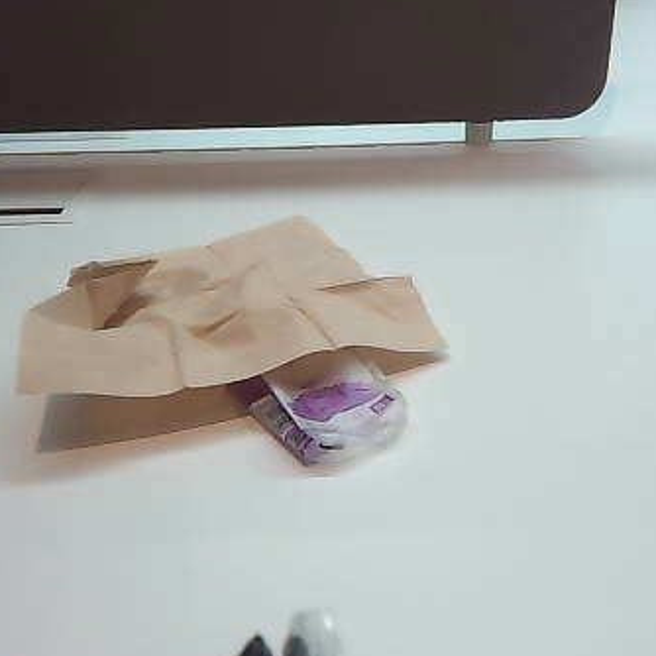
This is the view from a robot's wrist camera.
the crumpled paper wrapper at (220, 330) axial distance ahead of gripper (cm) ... 29.6
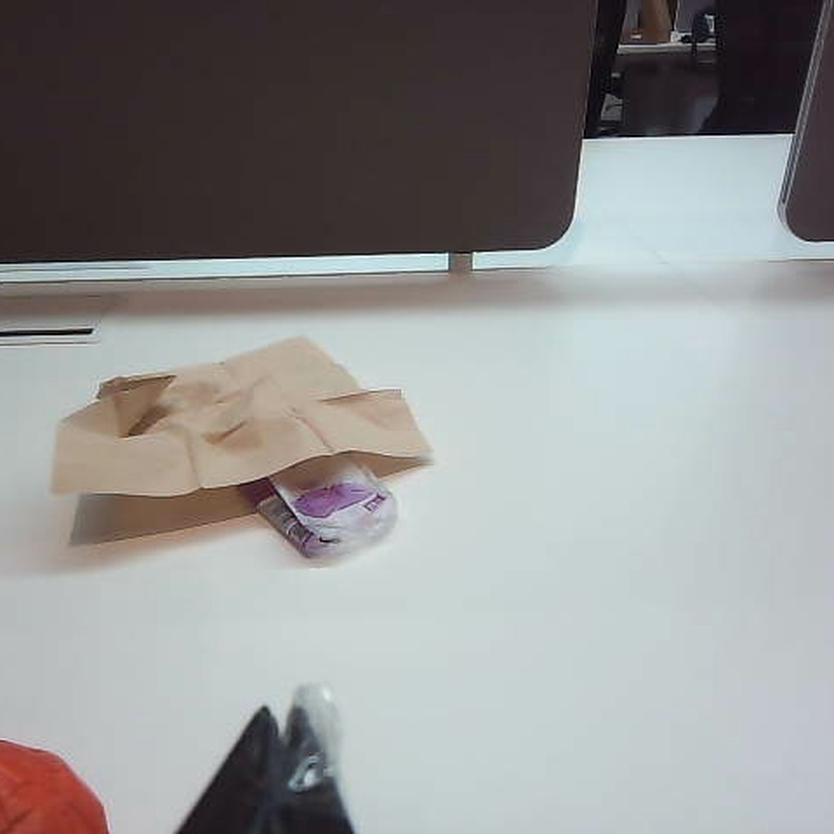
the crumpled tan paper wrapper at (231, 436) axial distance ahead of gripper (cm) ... 29.7
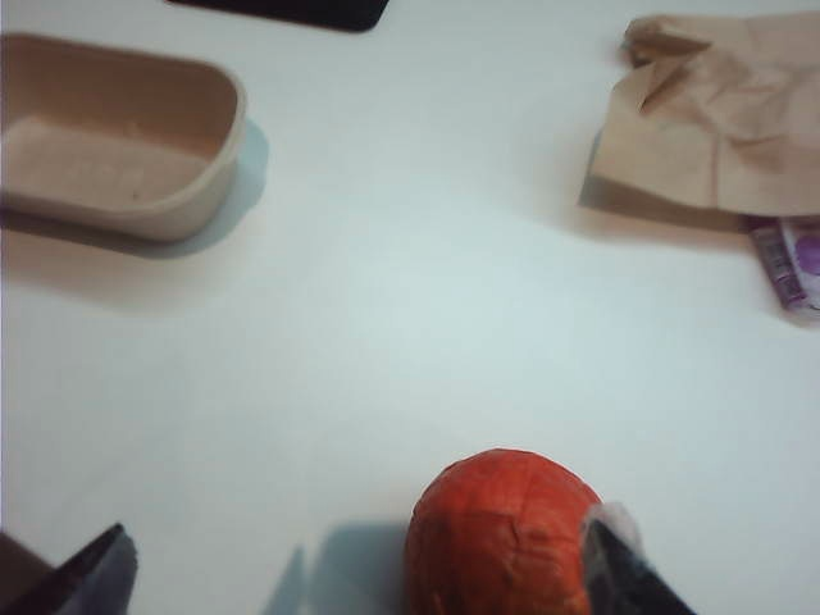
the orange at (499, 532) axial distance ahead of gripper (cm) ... 5.6
